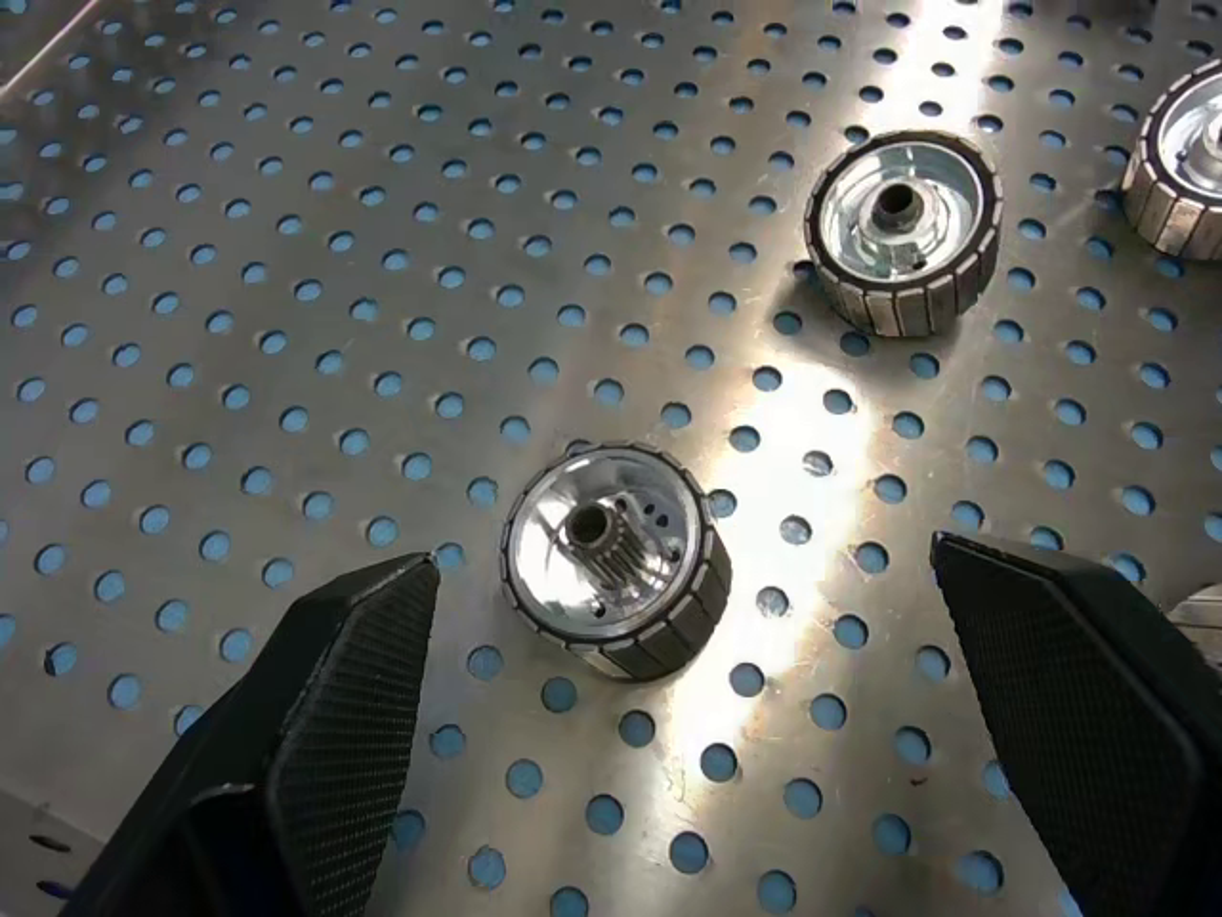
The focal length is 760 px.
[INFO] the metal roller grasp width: 4.7 cm.
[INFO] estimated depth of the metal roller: 14.4 cm.
